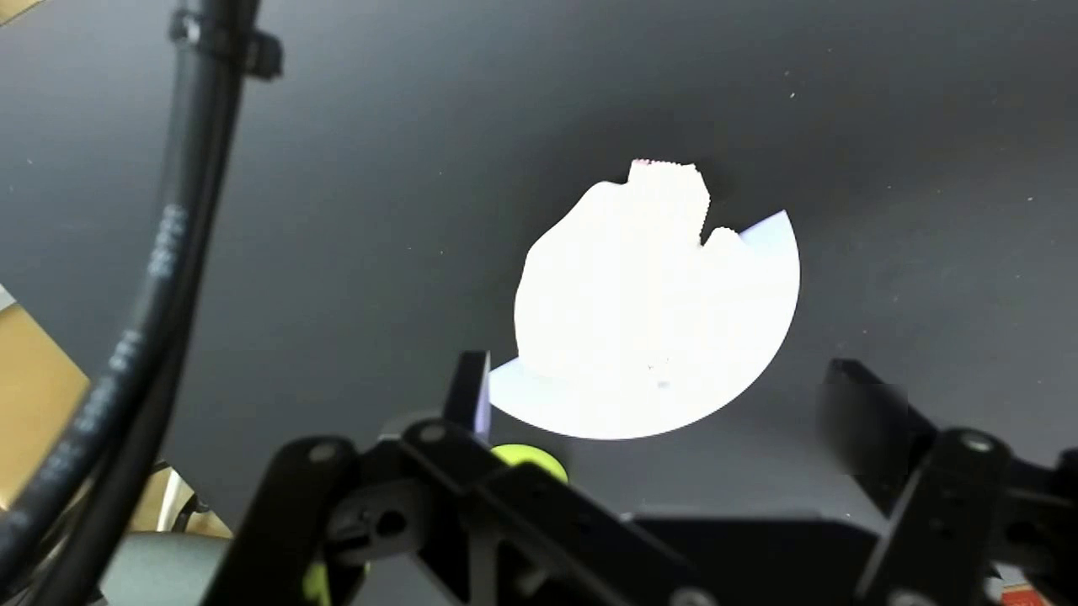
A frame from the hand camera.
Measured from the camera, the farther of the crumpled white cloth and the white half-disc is the white half-disc.
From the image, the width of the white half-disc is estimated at 0.19m.
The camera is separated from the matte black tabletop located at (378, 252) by 0.43m.
